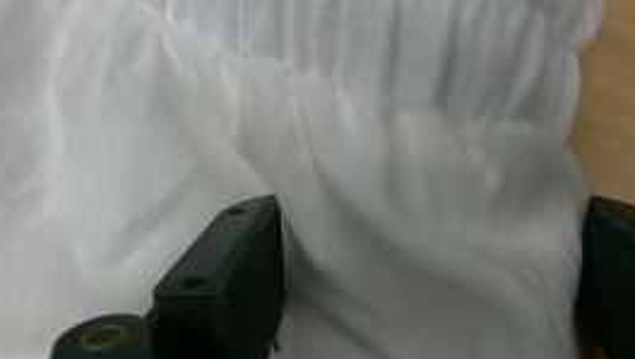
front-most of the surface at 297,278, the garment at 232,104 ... surface at 297,278
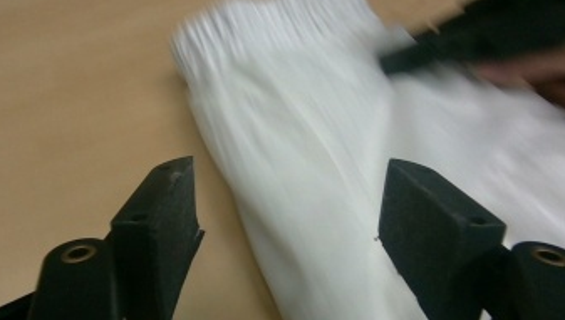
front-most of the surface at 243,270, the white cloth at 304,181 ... surface at 243,270
